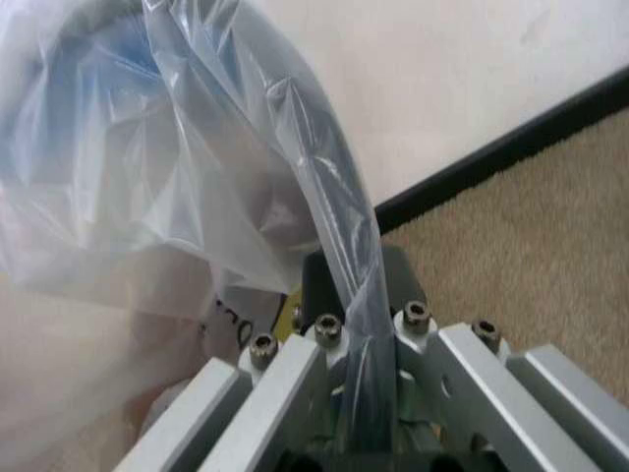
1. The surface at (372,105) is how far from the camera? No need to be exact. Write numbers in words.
Four hundred twenty millimetres
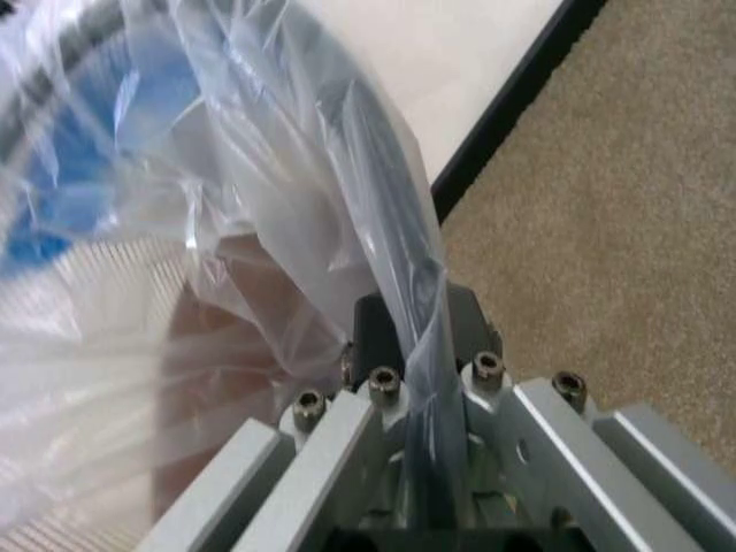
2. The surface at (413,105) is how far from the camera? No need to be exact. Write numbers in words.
Four hundred forty-eight millimetres
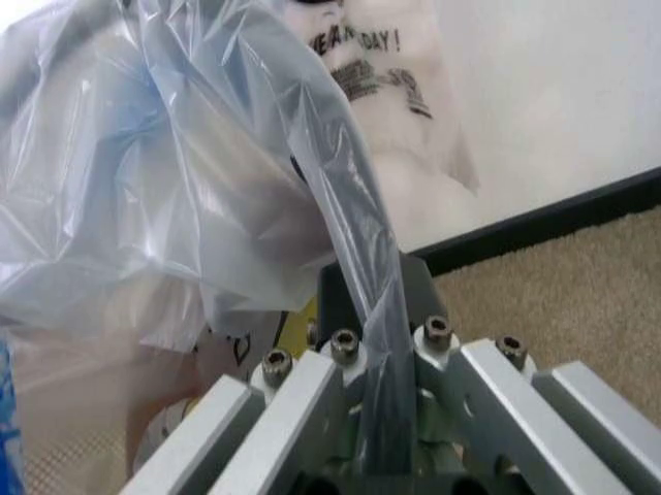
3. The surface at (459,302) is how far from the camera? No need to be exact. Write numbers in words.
Five hundred twenty-three millimetres
